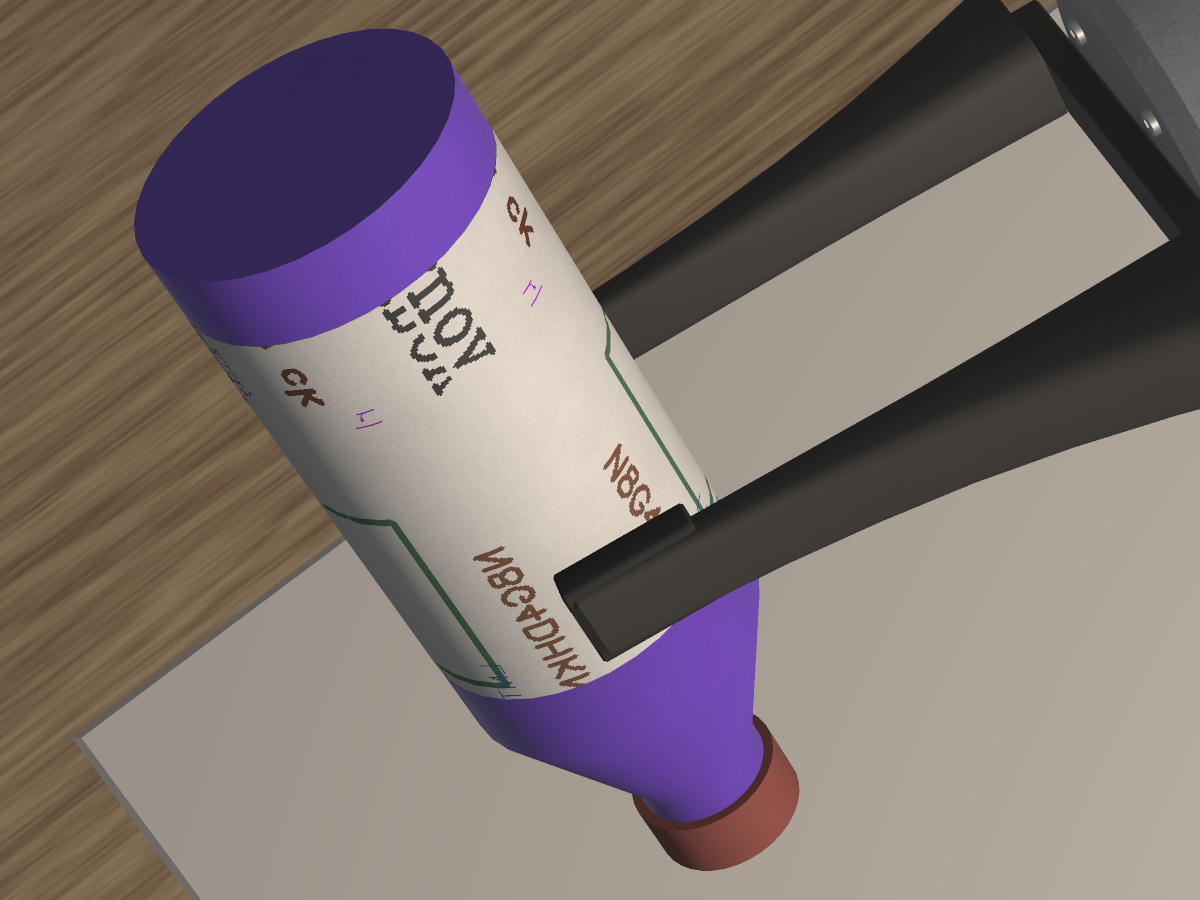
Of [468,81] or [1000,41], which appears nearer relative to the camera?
[1000,41]

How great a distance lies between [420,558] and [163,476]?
42.90 inches

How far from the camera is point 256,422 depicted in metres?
1.66

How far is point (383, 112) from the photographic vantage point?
55.7cm

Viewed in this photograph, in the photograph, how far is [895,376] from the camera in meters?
0.89

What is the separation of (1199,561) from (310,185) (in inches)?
15.37

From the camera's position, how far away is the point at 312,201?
54.8 cm

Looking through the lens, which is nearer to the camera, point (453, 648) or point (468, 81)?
point (453, 648)

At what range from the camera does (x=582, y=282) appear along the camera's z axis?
58.6 centimetres

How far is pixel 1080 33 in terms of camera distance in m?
0.61

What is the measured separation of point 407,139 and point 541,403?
0.05 meters

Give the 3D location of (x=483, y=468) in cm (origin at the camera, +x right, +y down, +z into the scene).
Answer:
(-1.9, 0.3, 57.0)

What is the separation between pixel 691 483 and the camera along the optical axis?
0.61 metres

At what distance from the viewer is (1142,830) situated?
0.86m

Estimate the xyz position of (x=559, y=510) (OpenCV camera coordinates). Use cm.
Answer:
(-0.7, 1.0, 58.0)

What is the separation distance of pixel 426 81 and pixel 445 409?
5.4 centimetres

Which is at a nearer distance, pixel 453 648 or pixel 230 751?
pixel 453 648
